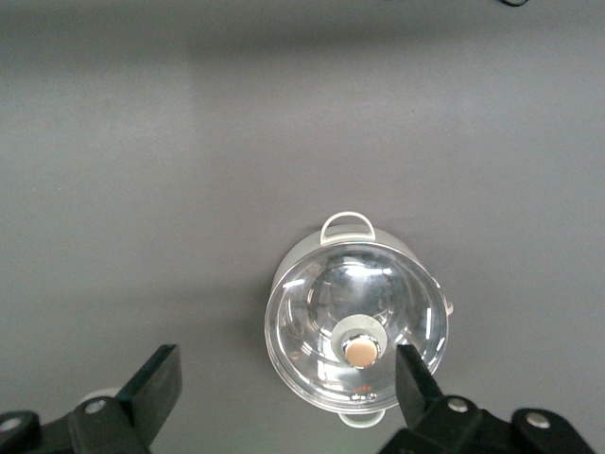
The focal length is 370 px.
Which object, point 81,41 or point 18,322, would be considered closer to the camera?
point 81,41

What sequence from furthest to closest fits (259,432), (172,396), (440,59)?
(259,432), (440,59), (172,396)

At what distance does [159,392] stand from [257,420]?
1.959ft

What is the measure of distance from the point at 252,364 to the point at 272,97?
44.6 cm

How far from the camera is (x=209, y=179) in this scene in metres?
0.585

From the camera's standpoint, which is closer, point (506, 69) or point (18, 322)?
point (506, 69)

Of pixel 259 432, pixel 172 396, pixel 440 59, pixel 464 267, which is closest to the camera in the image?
pixel 172 396

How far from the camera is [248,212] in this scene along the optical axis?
1.943ft

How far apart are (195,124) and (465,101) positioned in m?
0.419

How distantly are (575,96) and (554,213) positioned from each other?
180 mm

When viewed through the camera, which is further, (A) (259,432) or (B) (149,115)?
(A) (259,432)

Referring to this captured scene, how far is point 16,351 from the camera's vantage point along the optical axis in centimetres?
64.1

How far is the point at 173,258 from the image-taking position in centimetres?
60.7

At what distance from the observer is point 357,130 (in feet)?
1.864

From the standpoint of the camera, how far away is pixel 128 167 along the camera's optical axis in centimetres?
58.4

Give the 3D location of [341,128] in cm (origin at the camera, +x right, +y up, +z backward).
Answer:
(5.7, 15.6, -56.8)

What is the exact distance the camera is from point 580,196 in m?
0.576

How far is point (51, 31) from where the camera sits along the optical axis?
55.4cm

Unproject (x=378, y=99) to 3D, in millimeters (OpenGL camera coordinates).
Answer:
(113, 197, -560)

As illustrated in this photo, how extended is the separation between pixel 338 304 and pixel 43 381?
0.548 meters

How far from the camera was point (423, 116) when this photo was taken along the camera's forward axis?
0.562 m

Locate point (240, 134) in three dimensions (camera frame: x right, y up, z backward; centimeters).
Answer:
(-10.1, 14.7, -57.2)

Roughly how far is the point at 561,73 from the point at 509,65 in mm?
79
